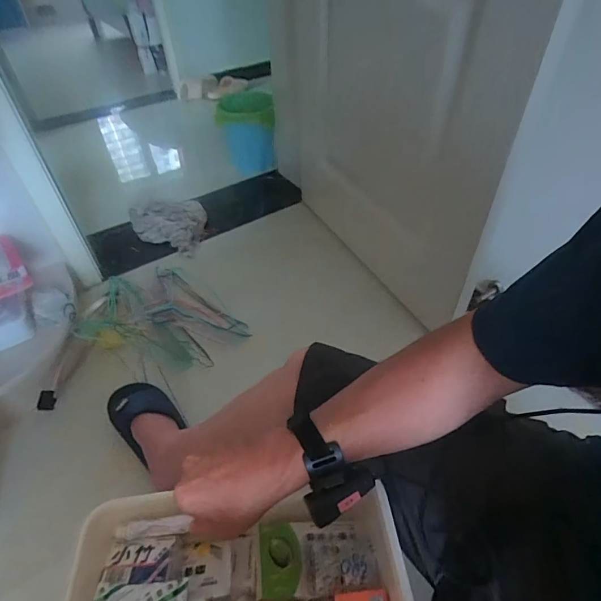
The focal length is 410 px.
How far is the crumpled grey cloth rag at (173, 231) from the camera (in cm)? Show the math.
Opposite edges: (129, 219), (207, 219)
Actual size ≈ 27.2 cm
Size in pixels = 207 - 129 = 78 px
Distance = focal length * actual size / size in pixels = 410 * 27.2 / 78 = 143.0 cm
